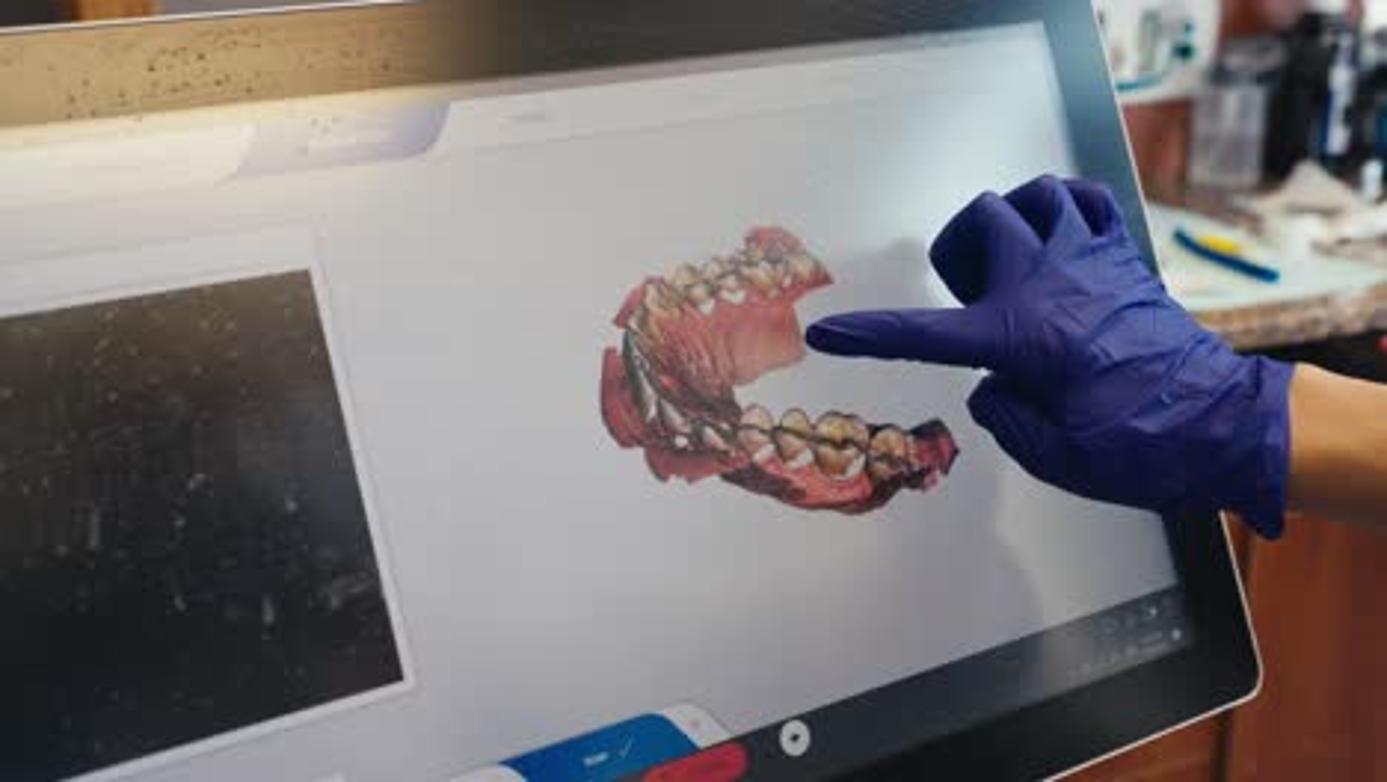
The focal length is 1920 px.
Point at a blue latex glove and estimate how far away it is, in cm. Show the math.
Position in the image: (1092, 362)
Opposite edges: (932, 256), (1281, 487)
Size in pixels = sqrt((1281 - 932)^2 + (487 - 256)^2) = 419 px
Real size: about 15.5 cm
Depth = focal length * real size / size in pixels = 1920 * 15.5 / 419 = 71.0 cm
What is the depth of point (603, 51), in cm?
68.2
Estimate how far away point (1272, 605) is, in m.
0.89
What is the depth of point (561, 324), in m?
0.67
